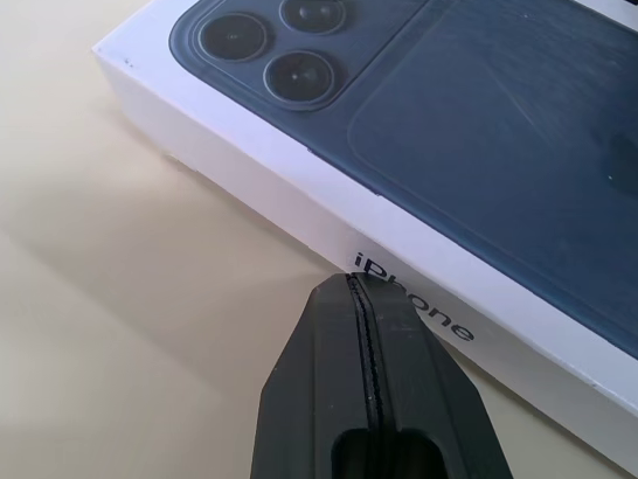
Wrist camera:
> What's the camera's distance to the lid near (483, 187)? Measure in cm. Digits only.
9.0
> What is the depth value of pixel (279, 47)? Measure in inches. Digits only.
4.0
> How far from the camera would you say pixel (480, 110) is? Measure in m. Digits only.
0.099
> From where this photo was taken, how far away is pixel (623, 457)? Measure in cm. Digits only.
8.9
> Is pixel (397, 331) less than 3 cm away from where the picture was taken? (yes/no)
no
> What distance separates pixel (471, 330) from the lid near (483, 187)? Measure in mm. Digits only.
27
